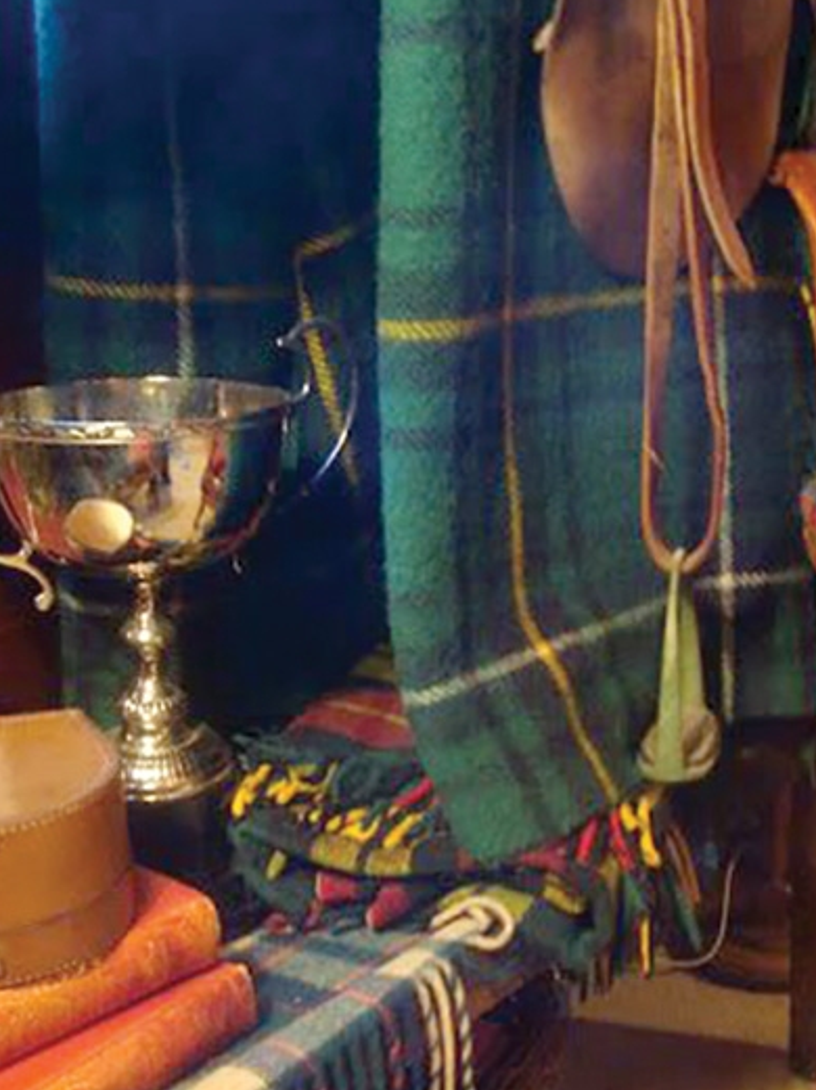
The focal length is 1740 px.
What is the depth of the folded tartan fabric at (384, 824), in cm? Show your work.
Edge pixels: (231, 792), (701, 889)
Physical size ≈ 33.7 cm
Apparent size = √((701 - 231)² + (889 - 792)²) = 480 px
Depth = focal length × physical size / apparent size = 1740 × 33.7 / 480 = 122.2 cm
